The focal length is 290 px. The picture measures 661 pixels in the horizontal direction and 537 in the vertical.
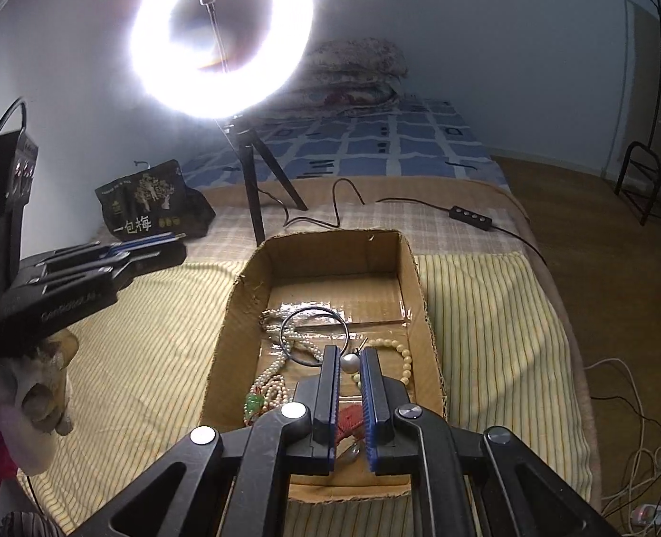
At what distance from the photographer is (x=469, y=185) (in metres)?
0.519

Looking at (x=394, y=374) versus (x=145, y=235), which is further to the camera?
(x=145, y=235)

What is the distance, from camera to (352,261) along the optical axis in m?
0.349

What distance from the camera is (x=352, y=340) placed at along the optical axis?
0.950 feet

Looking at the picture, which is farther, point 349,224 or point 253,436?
point 349,224

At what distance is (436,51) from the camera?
44.85 inches

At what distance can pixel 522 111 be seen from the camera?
1221 mm

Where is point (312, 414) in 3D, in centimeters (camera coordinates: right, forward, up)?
(-0.6, 7.8, -4.3)

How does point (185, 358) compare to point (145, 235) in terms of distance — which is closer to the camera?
point (185, 358)

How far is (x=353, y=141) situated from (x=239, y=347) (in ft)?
2.368

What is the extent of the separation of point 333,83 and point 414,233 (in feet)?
2.792

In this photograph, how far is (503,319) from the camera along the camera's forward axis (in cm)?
27.6

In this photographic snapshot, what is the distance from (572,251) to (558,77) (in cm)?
108.6

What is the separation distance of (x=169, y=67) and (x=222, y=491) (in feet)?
1.566

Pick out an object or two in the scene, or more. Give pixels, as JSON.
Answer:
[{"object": "cardboard box", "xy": [419, 278]}]

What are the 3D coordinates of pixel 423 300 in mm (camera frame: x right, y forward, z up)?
(79, 241, -27)

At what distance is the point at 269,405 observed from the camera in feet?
0.795

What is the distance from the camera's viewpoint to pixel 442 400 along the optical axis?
174 millimetres
